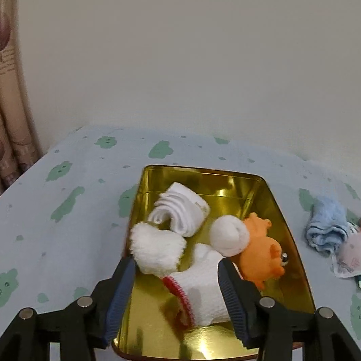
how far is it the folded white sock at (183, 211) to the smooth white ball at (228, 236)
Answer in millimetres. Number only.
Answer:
56
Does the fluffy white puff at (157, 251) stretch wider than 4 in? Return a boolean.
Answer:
False
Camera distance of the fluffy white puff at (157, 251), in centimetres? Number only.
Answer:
18.9
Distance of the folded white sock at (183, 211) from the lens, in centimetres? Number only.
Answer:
22.4
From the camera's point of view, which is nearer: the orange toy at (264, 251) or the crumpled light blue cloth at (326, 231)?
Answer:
orange toy
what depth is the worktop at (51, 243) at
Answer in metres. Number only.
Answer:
0.232
